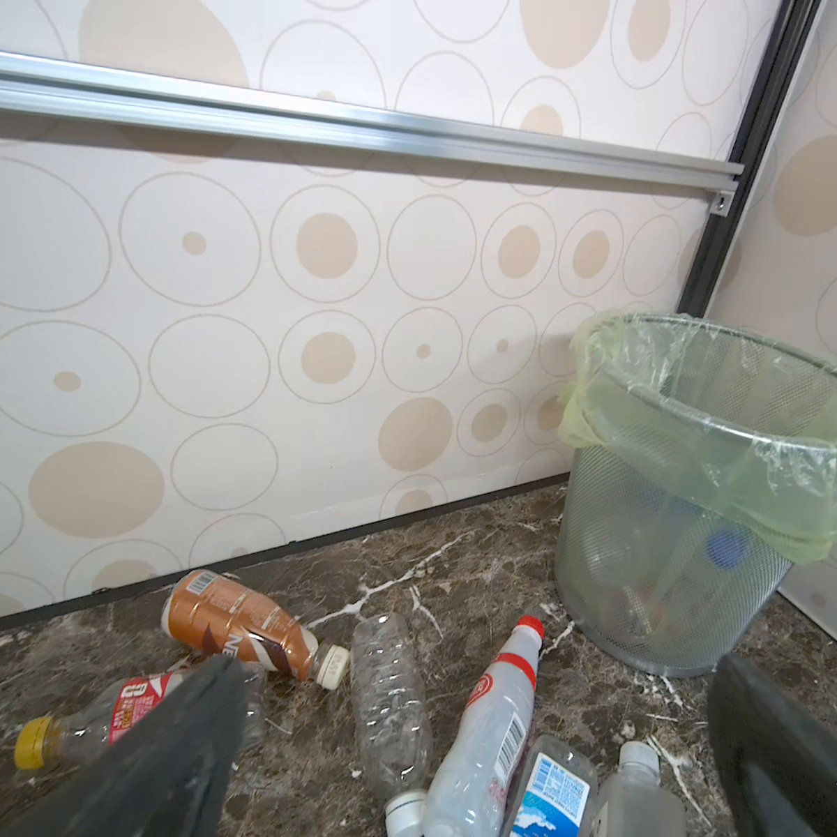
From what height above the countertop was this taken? 42.7 cm
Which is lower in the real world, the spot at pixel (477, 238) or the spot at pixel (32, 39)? the spot at pixel (477, 238)
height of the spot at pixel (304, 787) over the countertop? 0.0 cm
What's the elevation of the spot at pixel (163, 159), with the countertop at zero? 37.8 cm
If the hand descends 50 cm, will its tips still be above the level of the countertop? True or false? false
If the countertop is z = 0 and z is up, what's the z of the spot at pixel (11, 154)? 37.3 cm
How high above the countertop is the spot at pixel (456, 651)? 0.0 cm
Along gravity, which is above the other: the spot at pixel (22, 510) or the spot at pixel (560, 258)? the spot at pixel (560, 258)
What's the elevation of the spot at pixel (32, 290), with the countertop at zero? 28.2 cm
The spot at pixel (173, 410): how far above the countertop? 16.7 cm
